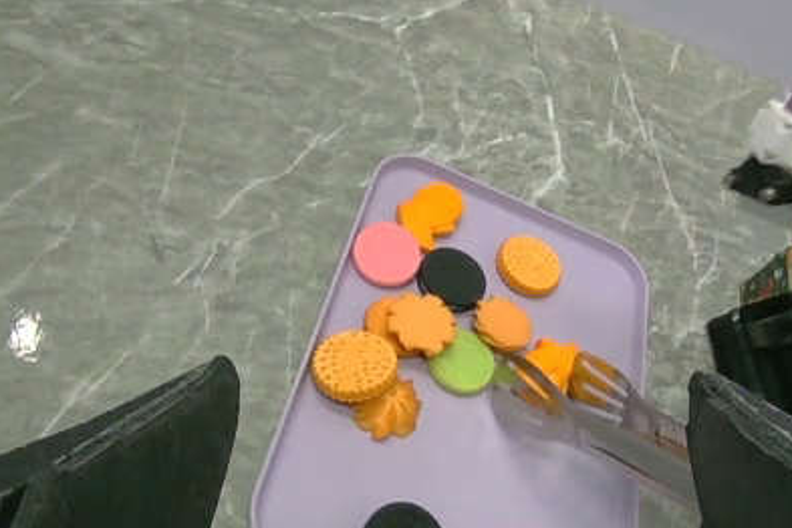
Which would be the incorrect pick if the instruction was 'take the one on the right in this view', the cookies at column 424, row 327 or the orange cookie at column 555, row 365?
the cookies

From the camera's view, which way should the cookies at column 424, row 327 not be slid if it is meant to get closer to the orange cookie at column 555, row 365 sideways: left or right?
left

